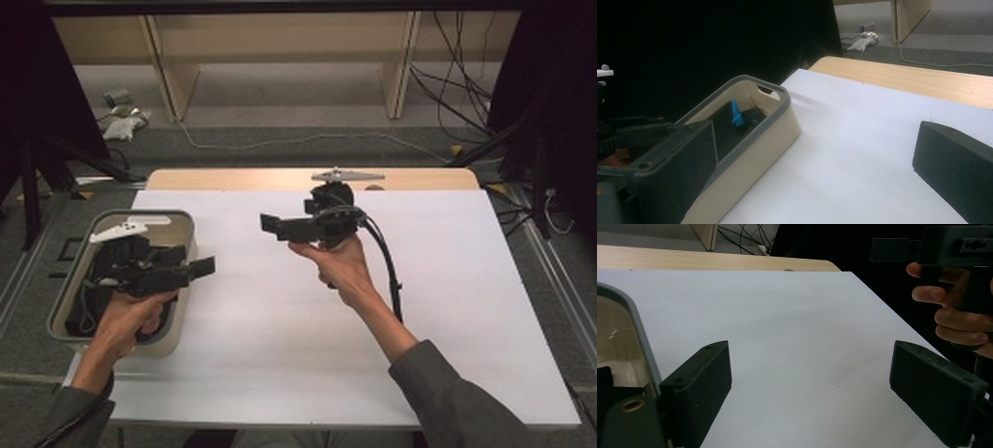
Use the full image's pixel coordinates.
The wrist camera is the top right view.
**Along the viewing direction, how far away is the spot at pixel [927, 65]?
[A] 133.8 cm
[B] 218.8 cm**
[A]

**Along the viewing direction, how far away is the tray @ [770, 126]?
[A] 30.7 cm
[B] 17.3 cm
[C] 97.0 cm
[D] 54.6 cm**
[A]

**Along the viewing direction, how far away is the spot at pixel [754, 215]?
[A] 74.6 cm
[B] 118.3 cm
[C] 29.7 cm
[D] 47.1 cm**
[C]

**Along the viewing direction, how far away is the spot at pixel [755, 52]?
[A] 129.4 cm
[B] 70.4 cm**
[A]

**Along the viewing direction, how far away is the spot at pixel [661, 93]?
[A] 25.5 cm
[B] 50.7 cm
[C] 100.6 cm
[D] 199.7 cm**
[C]

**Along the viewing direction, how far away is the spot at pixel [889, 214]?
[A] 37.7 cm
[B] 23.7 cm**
[B]

